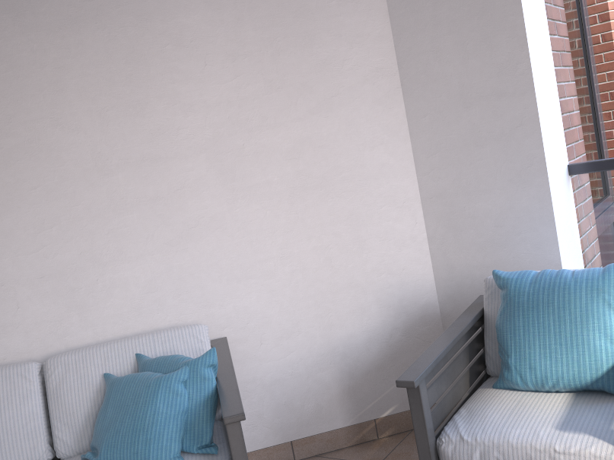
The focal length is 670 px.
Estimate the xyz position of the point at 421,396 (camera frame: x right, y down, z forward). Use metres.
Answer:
(0.37, 0.54, 2.20)

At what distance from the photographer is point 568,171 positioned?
3.02 m

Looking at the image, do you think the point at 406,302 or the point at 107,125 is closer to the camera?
the point at 107,125

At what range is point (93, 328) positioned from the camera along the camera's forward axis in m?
2.90

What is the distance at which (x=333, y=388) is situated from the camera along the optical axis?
3110mm

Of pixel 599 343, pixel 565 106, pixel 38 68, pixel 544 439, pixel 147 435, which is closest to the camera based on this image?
pixel 544 439

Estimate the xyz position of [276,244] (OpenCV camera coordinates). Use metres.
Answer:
(-0.14, 0.06, 3.01)

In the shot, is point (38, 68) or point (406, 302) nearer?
point (38, 68)

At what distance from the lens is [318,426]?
3.11 meters

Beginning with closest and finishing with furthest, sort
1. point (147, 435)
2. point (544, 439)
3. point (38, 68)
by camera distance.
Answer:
point (544, 439) < point (147, 435) < point (38, 68)

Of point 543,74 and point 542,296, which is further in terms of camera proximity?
point 543,74

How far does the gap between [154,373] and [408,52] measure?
1738 millimetres

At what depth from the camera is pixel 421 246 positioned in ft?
10.3

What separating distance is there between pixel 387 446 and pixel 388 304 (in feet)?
2.10

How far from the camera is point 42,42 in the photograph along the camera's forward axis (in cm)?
277

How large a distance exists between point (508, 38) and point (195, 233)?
1548 mm

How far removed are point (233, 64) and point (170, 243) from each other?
823mm

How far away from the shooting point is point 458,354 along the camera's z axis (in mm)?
2553

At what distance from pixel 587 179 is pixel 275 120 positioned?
142 centimetres

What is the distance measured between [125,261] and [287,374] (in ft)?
2.88

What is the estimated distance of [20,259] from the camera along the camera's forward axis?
2825 millimetres

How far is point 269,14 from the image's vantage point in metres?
2.92

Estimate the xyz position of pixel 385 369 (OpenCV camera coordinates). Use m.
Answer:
(0.36, 0.65, 3.15)
